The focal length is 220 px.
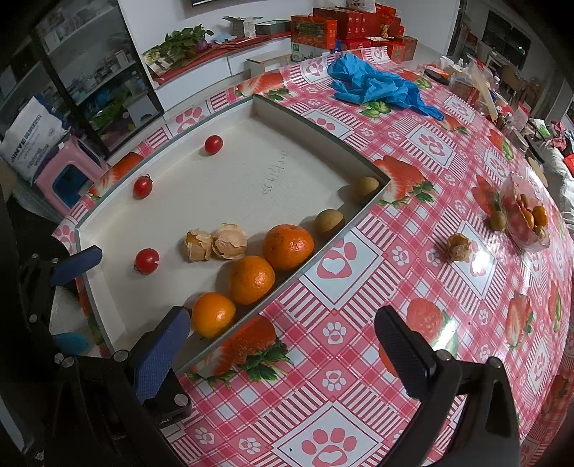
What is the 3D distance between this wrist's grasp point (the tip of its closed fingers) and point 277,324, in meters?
0.05

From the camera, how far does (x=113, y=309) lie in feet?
0.57

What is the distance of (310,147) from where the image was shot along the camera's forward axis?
0.763 feet

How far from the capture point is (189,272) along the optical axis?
0.19 metres

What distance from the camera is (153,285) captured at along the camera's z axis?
0.18 meters

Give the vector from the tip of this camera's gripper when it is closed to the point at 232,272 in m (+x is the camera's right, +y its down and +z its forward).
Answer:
(-0.036, -0.017, 0.028)

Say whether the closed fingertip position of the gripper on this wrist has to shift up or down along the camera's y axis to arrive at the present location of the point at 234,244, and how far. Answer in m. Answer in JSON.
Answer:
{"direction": "up", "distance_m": 0.038}

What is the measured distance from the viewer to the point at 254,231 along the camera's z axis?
200 millimetres

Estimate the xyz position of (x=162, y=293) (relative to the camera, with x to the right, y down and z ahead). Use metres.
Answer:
(-0.110, 0.044, 0.181)

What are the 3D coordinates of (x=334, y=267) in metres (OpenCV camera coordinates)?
(0.046, 0.019, 0.187)

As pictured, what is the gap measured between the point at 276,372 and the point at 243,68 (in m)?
1.79

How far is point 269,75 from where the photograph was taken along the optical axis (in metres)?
0.26

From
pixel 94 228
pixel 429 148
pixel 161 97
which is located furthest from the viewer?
pixel 161 97

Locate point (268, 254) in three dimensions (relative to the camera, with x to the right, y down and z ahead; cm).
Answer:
(-0.9, 0.6, 16.2)

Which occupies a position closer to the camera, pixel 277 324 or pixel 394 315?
pixel 394 315

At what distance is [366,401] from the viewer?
0.14 meters

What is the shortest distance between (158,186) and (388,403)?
0.33 meters

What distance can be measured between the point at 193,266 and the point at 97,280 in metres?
0.12

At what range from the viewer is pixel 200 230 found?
178 mm

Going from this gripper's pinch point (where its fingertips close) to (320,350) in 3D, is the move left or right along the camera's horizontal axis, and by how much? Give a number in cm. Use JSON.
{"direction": "right", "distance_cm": 3.0}

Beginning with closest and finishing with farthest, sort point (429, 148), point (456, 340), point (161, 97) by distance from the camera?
1. point (456, 340)
2. point (429, 148)
3. point (161, 97)

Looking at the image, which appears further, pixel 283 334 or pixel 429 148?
pixel 429 148

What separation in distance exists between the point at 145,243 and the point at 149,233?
0.041 ft

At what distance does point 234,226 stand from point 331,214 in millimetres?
81

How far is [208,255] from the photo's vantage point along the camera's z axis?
17.8 cm

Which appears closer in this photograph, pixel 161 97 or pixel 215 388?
pixel 215 388

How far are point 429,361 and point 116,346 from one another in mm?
221
